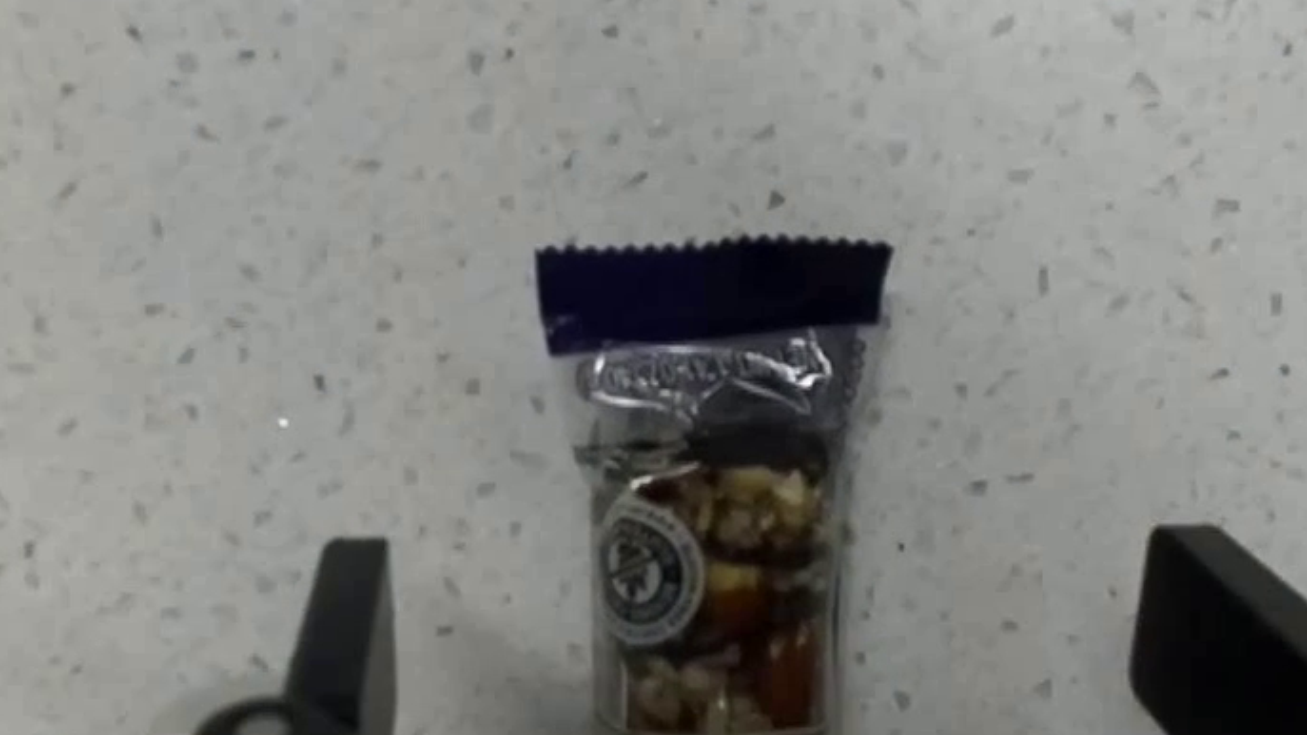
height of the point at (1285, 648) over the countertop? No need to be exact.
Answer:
7 centimeters
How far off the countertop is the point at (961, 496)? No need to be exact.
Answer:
0 centimeters
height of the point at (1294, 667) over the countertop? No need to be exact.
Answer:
8 centimeters
